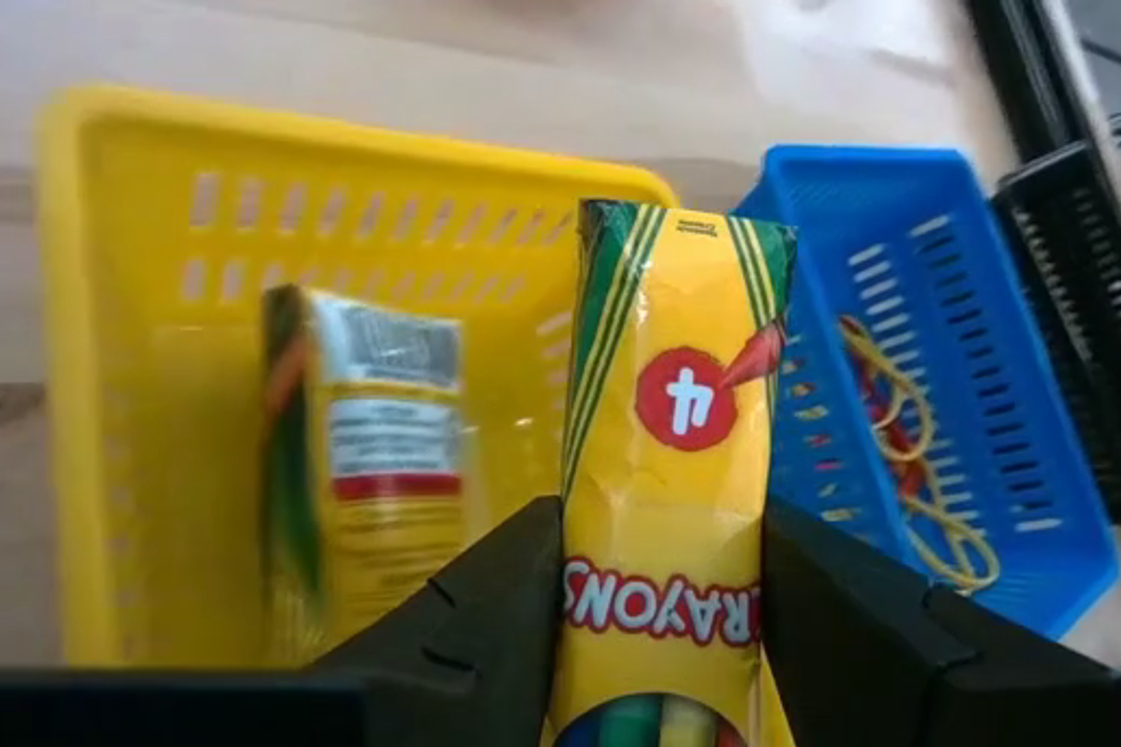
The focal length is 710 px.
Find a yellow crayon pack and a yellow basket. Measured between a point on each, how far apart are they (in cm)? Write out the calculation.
Yellow crayon pack: at (683, 279), depth ~ 10.5 cm
Yellow basket: at (209, 198), depth ~ 11.5 cm
Difference in the image plane ~ 7.8 cm
Depth difference = 11.5 - 10.5 = 1.0 cm
Distance = sqrt(difference in the image plane**2 + depth difference**2) = sqrt(7.8**2 + 1.0**2) = 7.9 cm
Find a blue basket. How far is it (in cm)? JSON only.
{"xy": [904, 268], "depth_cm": 26.0}
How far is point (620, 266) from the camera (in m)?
0.10
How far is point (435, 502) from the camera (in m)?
0.12
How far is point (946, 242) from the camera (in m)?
0.25
